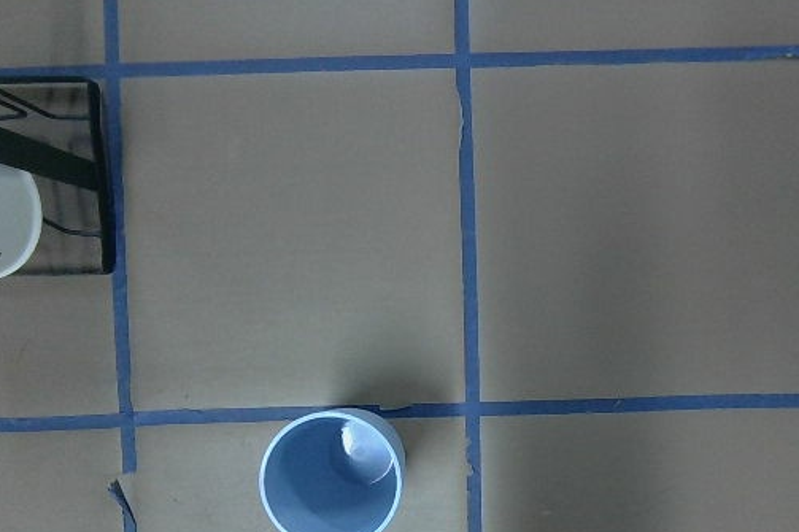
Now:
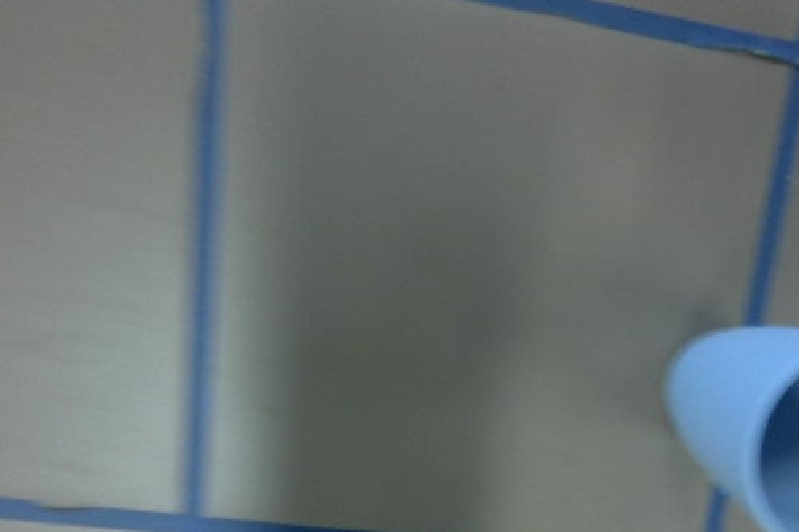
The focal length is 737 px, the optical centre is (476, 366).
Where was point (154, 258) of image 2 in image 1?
[435, 240]
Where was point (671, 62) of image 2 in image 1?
[731, 70]
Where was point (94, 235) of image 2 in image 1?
[400, 233]
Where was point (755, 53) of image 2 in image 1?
[784, 54]
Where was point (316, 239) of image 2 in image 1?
[528, 214]
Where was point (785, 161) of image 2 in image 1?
out of view
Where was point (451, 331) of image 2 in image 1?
[619, 259]
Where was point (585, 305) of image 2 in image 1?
[703, 230]
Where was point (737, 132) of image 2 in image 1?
[782, 104]
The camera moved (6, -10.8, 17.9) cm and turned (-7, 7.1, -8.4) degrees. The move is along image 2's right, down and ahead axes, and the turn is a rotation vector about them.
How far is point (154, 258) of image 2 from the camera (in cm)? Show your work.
In image 1: (435, 240)
Lens distortion: small
Without the rotation = (435, 240) rotated by (7, -7.1, 8.4) degrees = (366, 131)
Shift in x = 366 − 154 = 212 px
Pixels from centre = 366 − 476 = -110 px
Depth = (focal length × move right − pixels from centre × move ahead) / shift = (737 × 6 − (-110) × 17.9) / 212 = (4422 − (-1969)) / 212 = 6391 / 212 = 30.1 cm
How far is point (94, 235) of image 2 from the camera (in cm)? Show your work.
In image 1: (400, 233)
Lens distortion: small
Without the rotation = (400, 233) rotated by (7, -7.1, 8.4) degrees = (331, 117)
Shift in x = 331 − 94 = 237 px
Pixels from centre = 331 − 476 = -145 px
Depth = (focal length × move right − pixels from centre × move ahead) / shift = (737 × 6 − (-145) × 17.9) / 237 = (4422 − (-2595.5)) / 237 = 7017.5 / 237 = 29.6 cm
